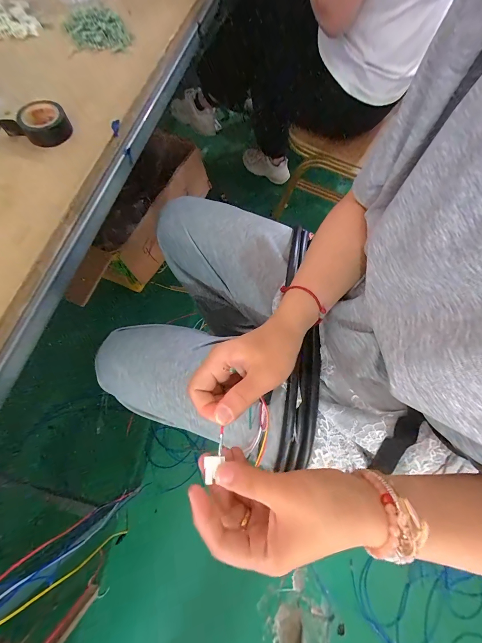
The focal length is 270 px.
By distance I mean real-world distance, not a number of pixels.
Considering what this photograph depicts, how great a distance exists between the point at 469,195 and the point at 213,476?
255 mm

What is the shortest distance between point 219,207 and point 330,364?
0.325m

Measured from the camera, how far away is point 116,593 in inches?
28.98

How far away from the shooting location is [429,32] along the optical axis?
567 mm

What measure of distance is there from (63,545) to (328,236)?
2.858ft

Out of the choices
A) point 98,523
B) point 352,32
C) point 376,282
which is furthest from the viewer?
point 98,523

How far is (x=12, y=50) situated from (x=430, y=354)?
23.36 inches

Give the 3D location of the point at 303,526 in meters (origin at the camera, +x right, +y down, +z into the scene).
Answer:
(0.041, 0.134, 0.180)

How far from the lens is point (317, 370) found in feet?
1.171

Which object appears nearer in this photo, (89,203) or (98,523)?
(89,203)

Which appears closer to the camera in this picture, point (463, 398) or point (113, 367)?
point (463, 398)

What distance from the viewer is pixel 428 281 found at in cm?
20.2

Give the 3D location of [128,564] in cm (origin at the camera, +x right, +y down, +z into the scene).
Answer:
(-30.9, 66.6, 75.7)

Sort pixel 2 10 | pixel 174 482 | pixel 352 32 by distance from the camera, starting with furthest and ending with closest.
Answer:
pixel 174 482 → pixel 352 32 → pixel 2 10

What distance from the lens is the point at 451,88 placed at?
184 millimetres

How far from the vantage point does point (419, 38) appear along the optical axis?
56.1 cm

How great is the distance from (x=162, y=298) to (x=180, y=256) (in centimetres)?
56.5

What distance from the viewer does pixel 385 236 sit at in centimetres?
23.5

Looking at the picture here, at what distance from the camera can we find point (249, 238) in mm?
441

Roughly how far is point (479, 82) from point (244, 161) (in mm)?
1214

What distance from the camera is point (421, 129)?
206mm

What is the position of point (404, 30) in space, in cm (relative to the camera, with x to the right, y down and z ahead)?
(31.9, -57.1, 53.5)
